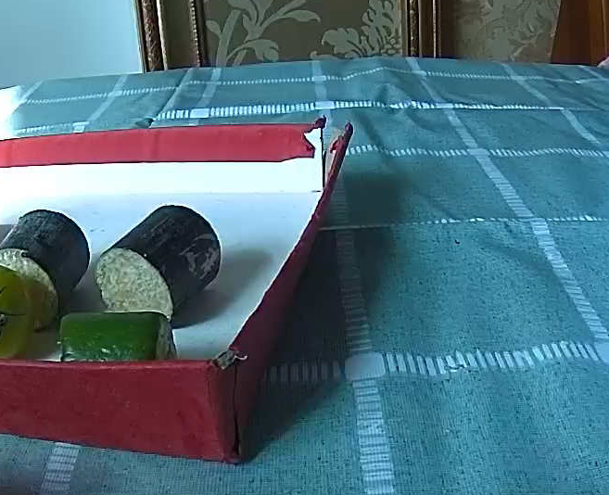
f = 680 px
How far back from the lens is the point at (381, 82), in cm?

54.5

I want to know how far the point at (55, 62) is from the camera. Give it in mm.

869

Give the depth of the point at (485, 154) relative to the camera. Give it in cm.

40.3

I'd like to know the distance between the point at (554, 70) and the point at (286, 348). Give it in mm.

511

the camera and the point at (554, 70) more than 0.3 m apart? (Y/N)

Y.

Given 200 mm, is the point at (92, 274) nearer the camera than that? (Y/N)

N.

